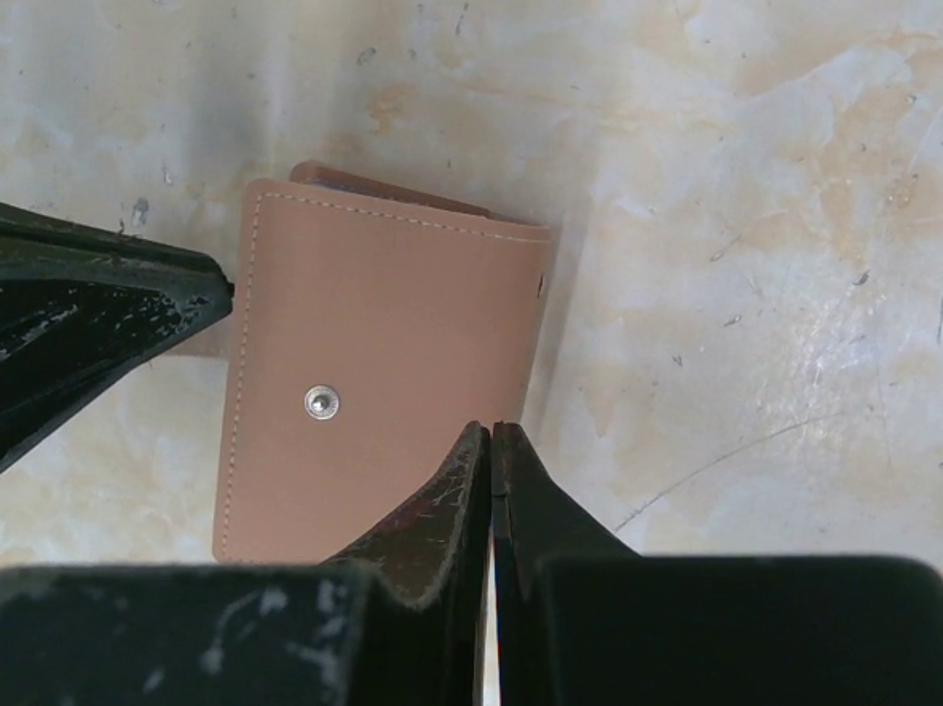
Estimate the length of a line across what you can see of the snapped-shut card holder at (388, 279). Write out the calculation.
True span ≈ 7.4 cm
Edges: (231, 358), (524, 391)
Span in pixels = √((524 − 231)² + (391 − 358)²) = 295 px
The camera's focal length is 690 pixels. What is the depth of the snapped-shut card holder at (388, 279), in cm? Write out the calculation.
Depth = focal length × true span ÷ span in pixels = 690 × 7.4 ÷ 295 = 17.3 cm
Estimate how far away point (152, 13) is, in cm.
19.7
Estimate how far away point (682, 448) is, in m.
0.190
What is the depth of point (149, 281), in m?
0.154
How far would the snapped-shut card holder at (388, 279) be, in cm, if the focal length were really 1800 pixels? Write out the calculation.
Depth = focal length × true span ÷ span in pixels = 1800 × 7.4 ÷ 295 = 45.2 cm
